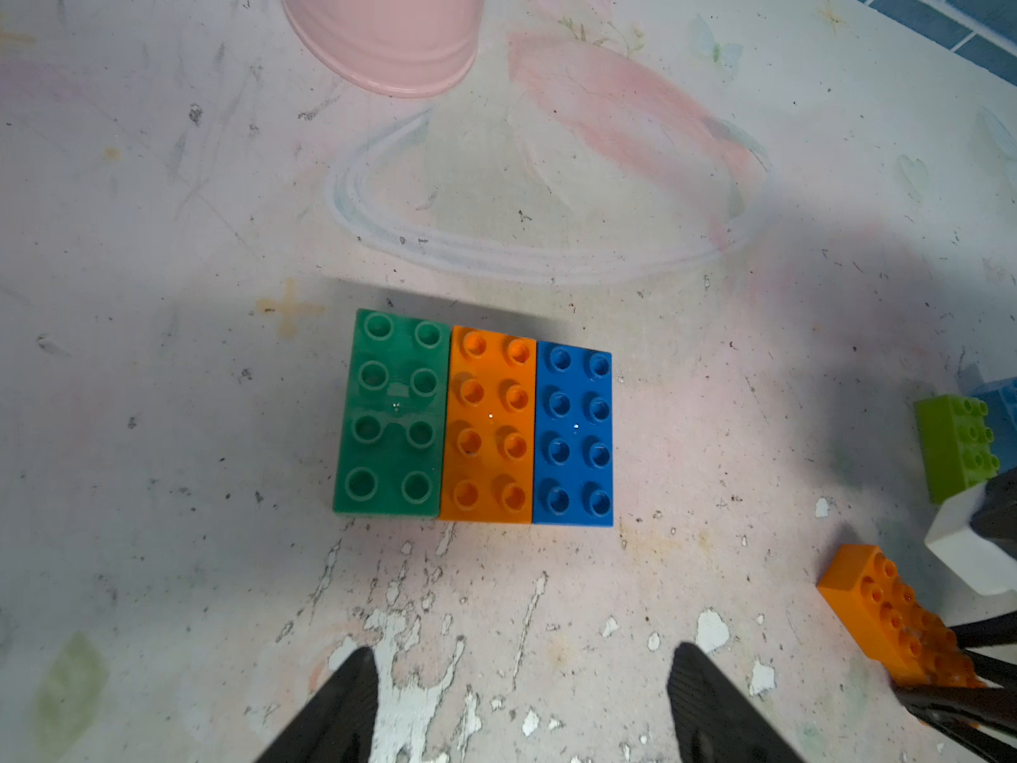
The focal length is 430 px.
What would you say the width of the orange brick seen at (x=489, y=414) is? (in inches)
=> ~1.2 inches
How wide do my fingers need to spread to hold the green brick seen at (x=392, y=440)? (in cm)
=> ~3.2 centimeters
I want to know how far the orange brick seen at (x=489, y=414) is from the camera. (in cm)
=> ~15.1 centimeters
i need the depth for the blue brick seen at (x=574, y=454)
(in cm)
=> ~15.7 centimeters
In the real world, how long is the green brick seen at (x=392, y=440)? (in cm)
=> ~6.3 centimeters
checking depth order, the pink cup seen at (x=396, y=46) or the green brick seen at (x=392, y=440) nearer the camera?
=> The green brick
